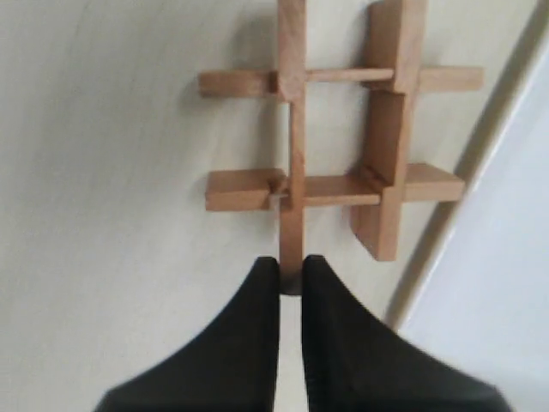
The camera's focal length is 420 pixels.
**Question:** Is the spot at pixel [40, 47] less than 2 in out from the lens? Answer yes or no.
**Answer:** no

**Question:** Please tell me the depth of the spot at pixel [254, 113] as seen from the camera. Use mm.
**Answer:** 136 mm

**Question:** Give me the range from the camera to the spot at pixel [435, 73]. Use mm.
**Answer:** 120 mm

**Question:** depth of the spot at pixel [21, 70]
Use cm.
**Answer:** 12.3 cm

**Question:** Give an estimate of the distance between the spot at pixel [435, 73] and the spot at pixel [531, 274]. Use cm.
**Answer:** 10.0 cm

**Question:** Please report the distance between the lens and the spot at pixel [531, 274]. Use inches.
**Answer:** 6.7 in

